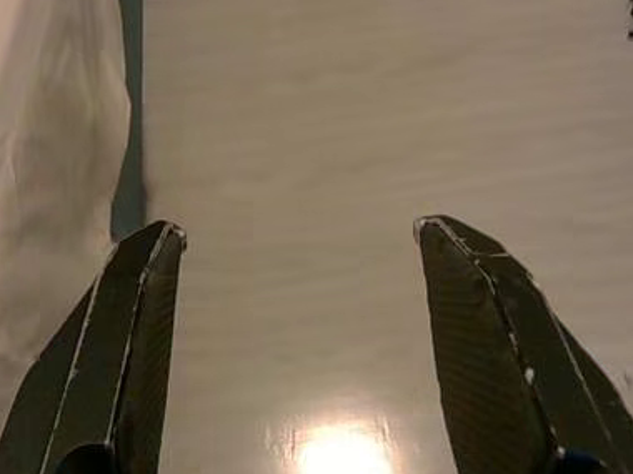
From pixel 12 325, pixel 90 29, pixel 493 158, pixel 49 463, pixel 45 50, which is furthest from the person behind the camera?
pixel 493 158

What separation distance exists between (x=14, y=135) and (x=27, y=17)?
15.7cm

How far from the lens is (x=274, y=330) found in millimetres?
908

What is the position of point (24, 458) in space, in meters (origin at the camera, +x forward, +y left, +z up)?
(0.067, 0.028, -0.021)

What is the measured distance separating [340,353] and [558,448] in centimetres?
83.1

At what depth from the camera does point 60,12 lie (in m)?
0.691

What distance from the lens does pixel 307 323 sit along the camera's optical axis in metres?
0.910

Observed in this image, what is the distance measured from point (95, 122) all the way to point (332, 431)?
17.84 inches

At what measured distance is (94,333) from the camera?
0.080 metres

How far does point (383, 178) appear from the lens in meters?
1.004

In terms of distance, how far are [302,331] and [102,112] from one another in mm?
371

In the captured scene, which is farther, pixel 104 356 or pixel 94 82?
pixel 94 82

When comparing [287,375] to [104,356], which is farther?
[287,375]

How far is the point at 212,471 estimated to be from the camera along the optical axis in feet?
2.764

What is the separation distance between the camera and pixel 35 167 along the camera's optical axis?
57.8 cm

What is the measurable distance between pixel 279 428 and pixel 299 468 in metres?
0.050

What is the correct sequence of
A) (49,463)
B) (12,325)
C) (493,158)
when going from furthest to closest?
(493,158) > (12,325) > (49,463)

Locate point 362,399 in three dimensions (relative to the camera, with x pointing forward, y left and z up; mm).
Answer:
(869, -52, -194)

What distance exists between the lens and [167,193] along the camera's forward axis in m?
1.012

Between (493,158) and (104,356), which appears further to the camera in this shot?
(493,158)

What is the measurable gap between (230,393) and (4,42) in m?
0.494

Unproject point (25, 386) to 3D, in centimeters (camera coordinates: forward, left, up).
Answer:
(7.4, 3.1, -1.6)

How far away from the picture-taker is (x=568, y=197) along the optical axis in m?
0.978
